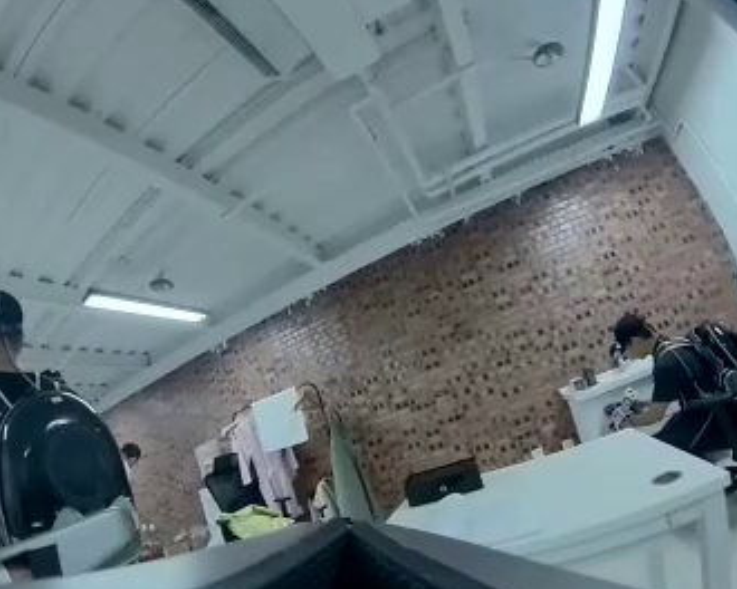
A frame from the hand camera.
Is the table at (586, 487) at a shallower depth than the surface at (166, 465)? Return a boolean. true
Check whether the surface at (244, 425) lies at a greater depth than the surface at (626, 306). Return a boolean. true
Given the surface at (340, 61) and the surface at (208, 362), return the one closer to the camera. Closer: the surface at (340, 61)
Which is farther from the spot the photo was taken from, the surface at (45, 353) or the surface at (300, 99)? The more distant is the surface at (45, 353).
